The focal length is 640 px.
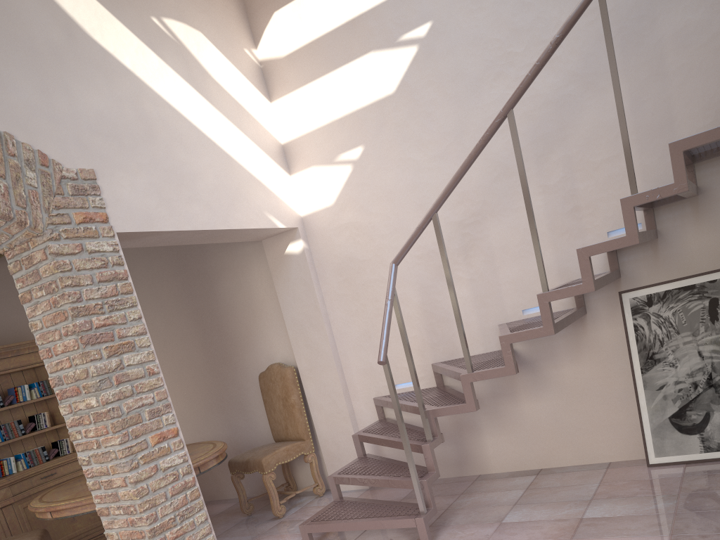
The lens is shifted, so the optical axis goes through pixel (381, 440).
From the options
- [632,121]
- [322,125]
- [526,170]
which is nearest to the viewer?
[632,121]

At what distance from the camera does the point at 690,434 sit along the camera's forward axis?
161 inches

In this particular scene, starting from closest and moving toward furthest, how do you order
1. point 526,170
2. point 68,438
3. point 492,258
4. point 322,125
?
point 526,170 → point 492,258 → point 322,125 → point 68,438

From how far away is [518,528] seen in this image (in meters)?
3.82

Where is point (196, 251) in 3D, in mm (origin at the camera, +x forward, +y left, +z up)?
(5754, 1671, 1706)

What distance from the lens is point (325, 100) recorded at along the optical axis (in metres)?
4.76

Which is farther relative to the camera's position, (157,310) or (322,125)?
(157,310)

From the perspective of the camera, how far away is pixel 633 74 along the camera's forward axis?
381 cm

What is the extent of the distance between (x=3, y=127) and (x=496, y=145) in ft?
9.55

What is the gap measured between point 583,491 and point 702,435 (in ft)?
2.69

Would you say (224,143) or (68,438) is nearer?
(224,143)

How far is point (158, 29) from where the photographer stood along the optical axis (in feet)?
13.3

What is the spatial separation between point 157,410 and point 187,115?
2025 mm

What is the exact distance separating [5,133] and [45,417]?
337cm

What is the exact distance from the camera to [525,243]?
440 cm

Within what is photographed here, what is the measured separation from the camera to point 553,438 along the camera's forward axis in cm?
471

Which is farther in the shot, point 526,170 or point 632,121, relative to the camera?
point 526,170

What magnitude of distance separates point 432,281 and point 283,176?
4.80 feet

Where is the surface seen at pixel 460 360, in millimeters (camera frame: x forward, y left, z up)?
(4747, -585, 595)

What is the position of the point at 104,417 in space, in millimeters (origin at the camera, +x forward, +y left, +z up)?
(3422, 1488, 123)

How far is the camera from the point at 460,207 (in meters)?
4.53

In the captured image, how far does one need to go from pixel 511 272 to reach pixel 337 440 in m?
2.04

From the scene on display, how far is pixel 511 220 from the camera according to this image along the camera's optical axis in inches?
173
